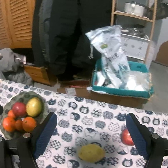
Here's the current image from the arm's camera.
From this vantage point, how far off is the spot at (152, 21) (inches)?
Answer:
The depth is 19.8 in.
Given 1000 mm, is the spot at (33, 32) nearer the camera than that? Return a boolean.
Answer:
True
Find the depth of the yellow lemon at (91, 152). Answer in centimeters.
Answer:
25.0 cm.
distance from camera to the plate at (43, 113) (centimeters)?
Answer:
Depth: 40.9 cm.
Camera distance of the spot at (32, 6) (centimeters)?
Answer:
Close to 52.1 cm.
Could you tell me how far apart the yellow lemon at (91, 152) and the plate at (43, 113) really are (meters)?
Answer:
approx 0.259 m
